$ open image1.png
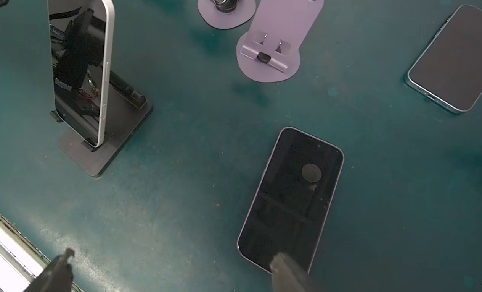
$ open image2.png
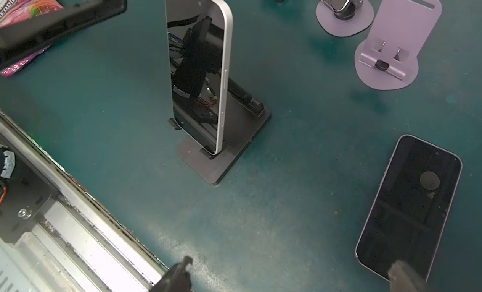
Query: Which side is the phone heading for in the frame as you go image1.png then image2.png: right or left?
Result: right
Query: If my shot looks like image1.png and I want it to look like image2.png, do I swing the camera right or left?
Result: left
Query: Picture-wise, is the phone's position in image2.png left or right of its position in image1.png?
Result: right
